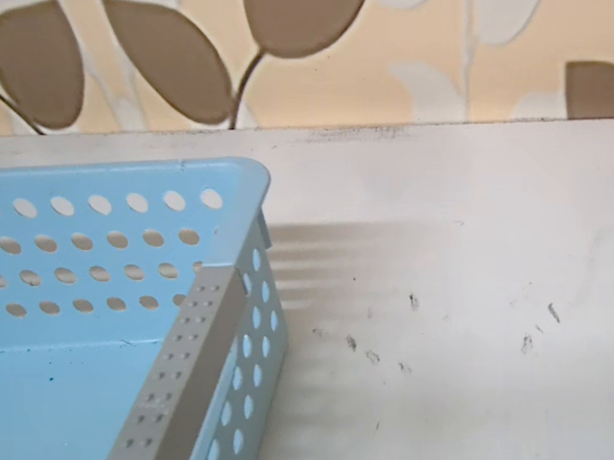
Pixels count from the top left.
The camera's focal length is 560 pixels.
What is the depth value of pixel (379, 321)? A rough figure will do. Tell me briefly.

Pixel (379, 321) sits about 278 millimeters away.

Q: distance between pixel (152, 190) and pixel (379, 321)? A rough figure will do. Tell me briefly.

Estimated: 110 millimeters.

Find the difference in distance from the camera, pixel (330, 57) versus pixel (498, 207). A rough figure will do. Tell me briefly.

That's about 128 millimeters.

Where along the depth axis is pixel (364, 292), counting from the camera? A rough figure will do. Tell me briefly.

The camera is 300 millimeters from pixel (364, 292).

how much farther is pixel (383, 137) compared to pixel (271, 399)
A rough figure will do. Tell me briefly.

It's 203 millimeters farther away.

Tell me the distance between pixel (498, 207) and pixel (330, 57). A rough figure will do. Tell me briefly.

About 193 millimeters.

